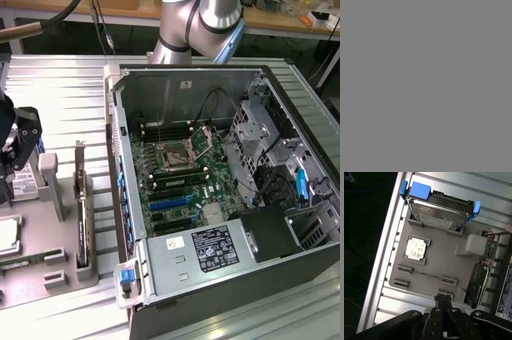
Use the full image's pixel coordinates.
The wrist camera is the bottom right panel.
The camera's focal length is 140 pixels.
Check which of the spot at <492, 293> and the spot at <356, 198> is farther from the camera.
Options: the spot at <492, 293> | the spot at <356, 198>
Answer: the spot at <356, 198>
Quick one: depth of the spot at <351, 324>?
Options: 1788 mm | 811 mm | 1204 mm
Answer: 1204 mm
How far into the scene is the spot at <510, 333>, counting from the camera?
Options: 78 mm | 39 mm
Answer: 78 mm
Tell me how far into the scene the spot at <448, 276> sits, measured from the camera.
Options: 767 mm | 352 mm | 519 mm | 1132 mm
Answer: 352 mm
Is distance camera to the spot at <356, 177> smaller than 2000 mm?
Options: Yes | No
Answer: Yes
How distant is the spot at <369, 229> from the spot at <492, 293>?
Options: 709 mm | 1114 mm | 451 mm | 287 mm
Answer: 1114 mm
Estimate the real-world distance between the spot at <448, 276> and the spot at <356, 177>.
Options: 1297 mm | 823 mm
Answer: 1297 mm
